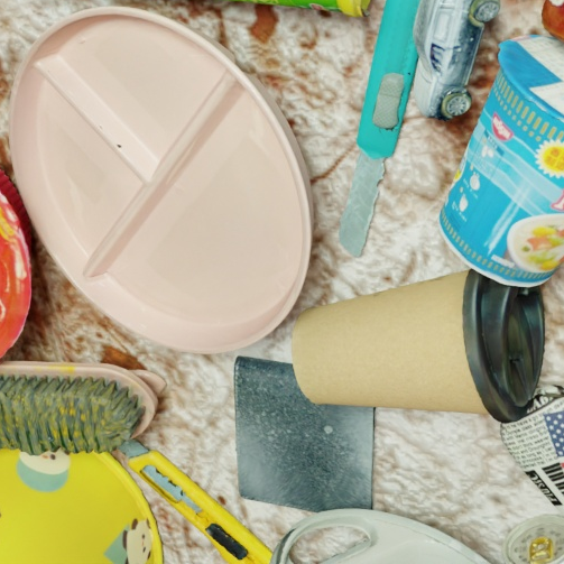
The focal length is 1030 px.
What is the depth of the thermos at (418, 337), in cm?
61.3
